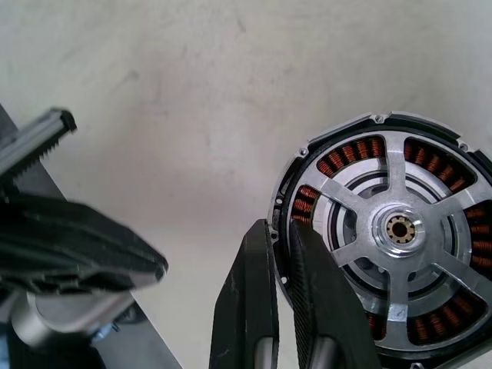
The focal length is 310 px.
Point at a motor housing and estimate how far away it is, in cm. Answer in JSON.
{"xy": [343, 159], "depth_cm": 10.1}
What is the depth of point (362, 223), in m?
0.091
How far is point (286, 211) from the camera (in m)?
0.097
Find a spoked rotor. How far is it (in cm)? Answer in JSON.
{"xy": [401, 228], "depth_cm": 9.0}
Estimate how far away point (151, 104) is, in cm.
19.4
